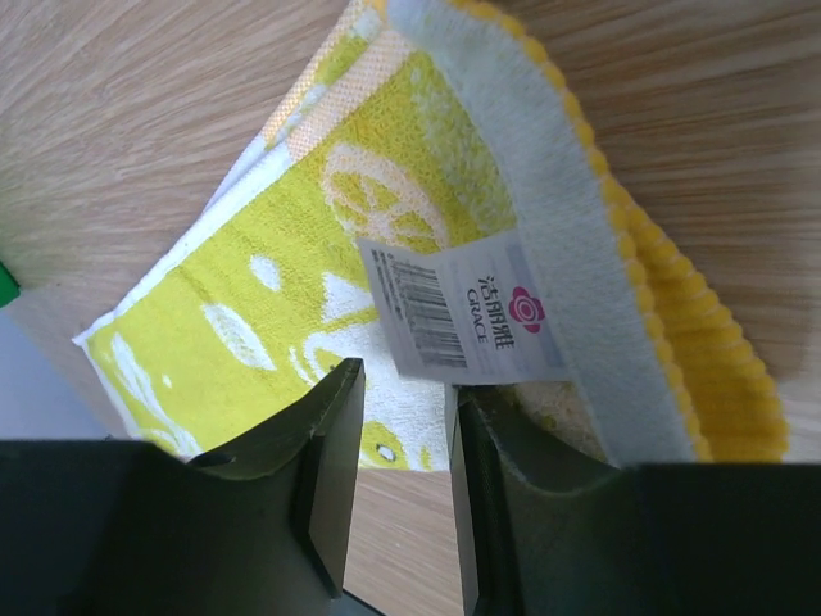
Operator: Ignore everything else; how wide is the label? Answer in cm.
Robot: 3.4 cm
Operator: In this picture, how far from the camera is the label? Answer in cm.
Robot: 11.9 cm
